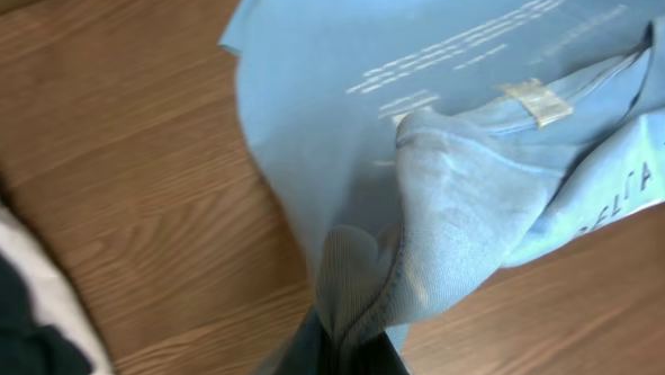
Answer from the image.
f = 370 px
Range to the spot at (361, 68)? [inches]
about 14.8in
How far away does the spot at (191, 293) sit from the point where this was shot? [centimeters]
about 38.5cm
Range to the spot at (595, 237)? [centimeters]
about 38.9cm
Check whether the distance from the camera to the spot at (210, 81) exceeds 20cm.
yes
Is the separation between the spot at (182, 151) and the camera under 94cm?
yes
